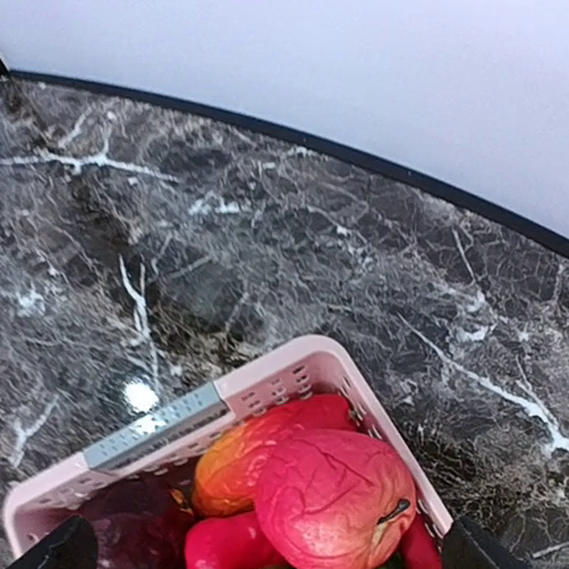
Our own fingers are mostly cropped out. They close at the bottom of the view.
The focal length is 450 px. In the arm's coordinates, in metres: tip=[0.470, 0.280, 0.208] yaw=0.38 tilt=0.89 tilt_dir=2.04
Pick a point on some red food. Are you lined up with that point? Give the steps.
Red food: pixel (335, 508)
Where the gripper would land if it went straight down: (292, 534)
Offset right in the image ≈ 0.015 m
Offset up in the image ≈ 0.009 m
Image right, in the arm's axes = (cos(yaw), sin(yaw)) = (cos(0.38), sin(0.38)) = (0.929, 0.371)
Image up, in the arm's axes = (-sin(yaw), cos(yaw)) = (-0.371, 0.929)
Move = offset right × image right + offset up × image up = 0.015 × (0.929, 0.371) + 0.009 × (-0.371, 0.929) = (0.011, 0.014) m
New position = tip + move = (0.470, 0.280) + (0.011, 0.014) = (0.481, 0.294) m
Length of the move = √(0.011² + 0.014²) = 0.018 m
Lined up (within 0.02 m)? 0.018 < 0.02, so yes
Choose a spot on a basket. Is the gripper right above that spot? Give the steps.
Basket: pixel (312, 363)
Where the gripper would land if it went straight down: (292, 534)
Offset right in the image ≈ 0.008 m
Offset up in the image ≈ 0.083 m
Image right, in the arm's axes = (cos(yaw), sin(yaw)) = (cos(0.38), sin(0.38)) = (0.929, 0.371)
Image up, in the arm's axes = (-sin(yaw), cos(yaw)) = (-0.371, 0.929)
Move = offset right × image right + offset up × image up = 0.008 × (0.929, 0.371) + 0.083 × (-0.371, 0.929) = (-0.023, 0.080) m
New position = tip + move = (0.470, 0.280) + (-0.023, 0.080) = (0.447, 0.360) m
Length of the move = √((-0.023)² + 0.080²) = 0.083 m
Lined up (within 0.02 m)? 0.083 ≥ 0.02, so no
